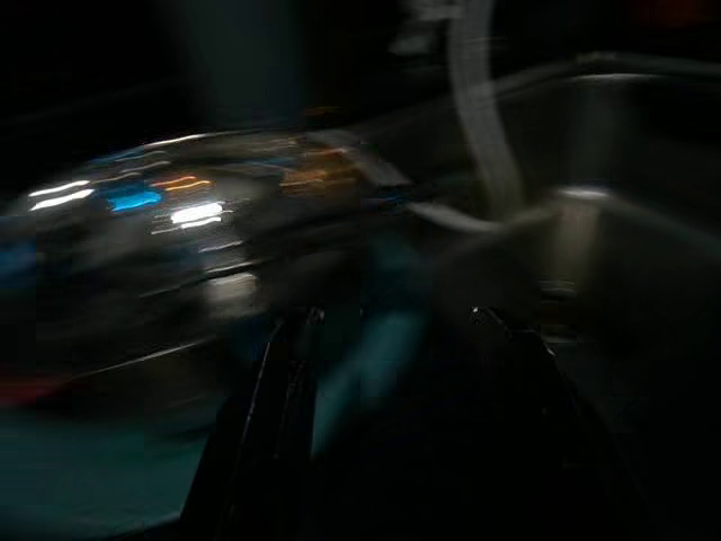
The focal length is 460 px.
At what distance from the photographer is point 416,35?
54.6 cm

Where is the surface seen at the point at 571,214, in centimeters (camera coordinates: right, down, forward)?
(30.7, -7.7, 67.8)

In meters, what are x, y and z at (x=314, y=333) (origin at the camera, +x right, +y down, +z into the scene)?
(-0.010, 0.014, 0.094)

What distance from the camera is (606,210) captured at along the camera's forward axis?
66.6 cm

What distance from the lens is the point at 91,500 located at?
114mm

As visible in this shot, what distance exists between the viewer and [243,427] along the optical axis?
0.069 meters

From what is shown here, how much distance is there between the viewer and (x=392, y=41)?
0.580 m

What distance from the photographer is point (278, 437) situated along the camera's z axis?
0.226 feet

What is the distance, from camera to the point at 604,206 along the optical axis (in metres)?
0.669

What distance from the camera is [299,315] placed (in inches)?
3.82

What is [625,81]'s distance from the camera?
61.2 centimetres
